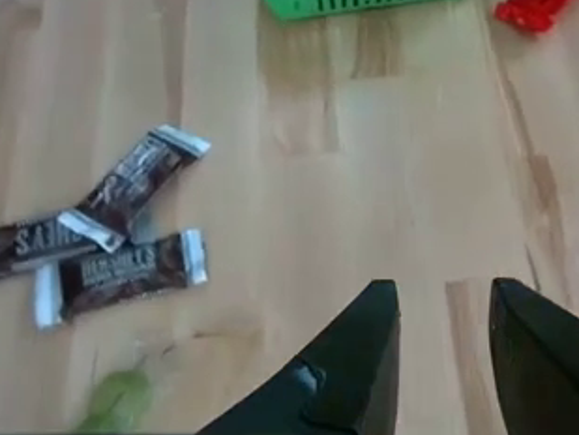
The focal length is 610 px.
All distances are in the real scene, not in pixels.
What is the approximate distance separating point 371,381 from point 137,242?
0.268m

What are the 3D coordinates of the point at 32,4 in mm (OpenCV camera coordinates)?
(-158, -134, 413)

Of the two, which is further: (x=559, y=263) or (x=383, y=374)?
(x=559, y=263)

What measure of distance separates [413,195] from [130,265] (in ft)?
0.468

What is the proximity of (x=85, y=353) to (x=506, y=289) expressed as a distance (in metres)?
0.251

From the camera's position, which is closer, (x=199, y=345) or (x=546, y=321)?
(x=546, y=321)

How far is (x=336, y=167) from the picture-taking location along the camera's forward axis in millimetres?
327

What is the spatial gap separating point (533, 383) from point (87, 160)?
313 millimetres

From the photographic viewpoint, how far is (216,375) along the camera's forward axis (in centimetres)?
28.9

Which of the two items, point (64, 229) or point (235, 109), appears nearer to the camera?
point (64, 229)

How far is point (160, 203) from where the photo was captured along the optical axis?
33.4cm

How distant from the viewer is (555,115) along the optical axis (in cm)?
31.8

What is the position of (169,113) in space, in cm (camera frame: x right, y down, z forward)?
(-6.5, -5.9, 35.9)

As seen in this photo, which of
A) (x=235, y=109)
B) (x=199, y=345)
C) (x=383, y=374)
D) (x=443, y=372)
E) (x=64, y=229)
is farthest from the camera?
(x=235, y=109)

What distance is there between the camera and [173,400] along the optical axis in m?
0.288

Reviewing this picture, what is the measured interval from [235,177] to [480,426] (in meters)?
0.175

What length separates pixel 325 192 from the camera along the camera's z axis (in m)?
0.321

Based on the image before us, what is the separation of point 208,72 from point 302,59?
0.055 meters

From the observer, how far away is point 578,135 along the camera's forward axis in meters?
0.311

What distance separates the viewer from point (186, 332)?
0.301 metres

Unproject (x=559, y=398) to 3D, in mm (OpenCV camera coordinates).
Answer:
(33, 22, 70)

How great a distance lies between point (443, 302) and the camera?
0.934ft

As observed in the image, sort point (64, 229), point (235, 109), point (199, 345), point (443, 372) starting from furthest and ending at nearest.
point (235, 109), point (64, 229), point (199, 345), point (443, 372)
